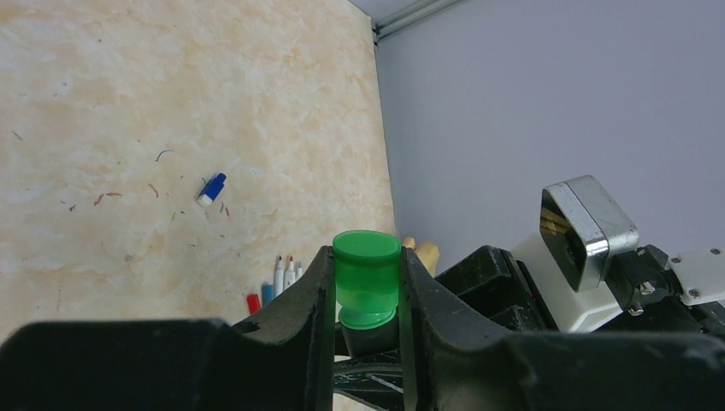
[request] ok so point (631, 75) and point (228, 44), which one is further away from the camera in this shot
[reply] point (631, 75)
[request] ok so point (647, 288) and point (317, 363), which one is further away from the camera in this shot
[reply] point (647, 288)
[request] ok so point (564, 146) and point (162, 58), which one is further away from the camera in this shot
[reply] point (564, 146)
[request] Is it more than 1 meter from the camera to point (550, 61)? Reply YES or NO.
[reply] NO
